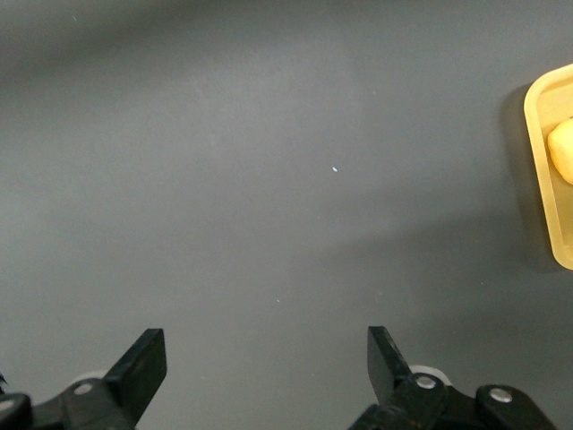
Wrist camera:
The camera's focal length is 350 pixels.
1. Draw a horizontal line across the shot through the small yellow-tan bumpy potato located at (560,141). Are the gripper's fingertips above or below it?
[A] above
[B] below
B
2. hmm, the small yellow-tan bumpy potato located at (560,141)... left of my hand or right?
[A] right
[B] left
A
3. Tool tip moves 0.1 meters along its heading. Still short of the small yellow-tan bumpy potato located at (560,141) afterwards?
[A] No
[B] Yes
B
